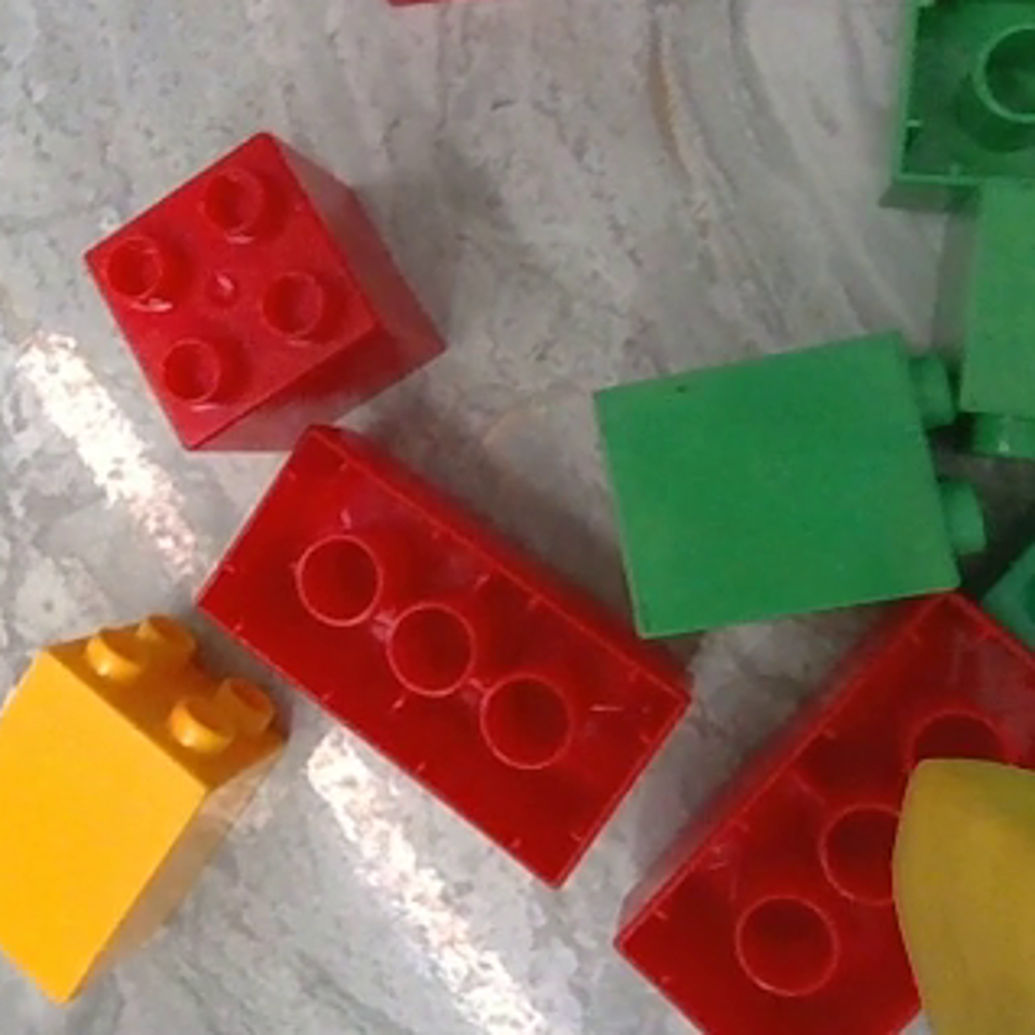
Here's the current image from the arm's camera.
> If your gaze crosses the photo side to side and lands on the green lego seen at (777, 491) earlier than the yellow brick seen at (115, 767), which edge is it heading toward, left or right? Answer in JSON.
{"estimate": "left"}
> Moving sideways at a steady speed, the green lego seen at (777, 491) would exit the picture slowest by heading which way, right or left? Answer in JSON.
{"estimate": "left"}
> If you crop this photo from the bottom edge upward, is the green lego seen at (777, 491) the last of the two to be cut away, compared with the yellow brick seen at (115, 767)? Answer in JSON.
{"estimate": "yes"}
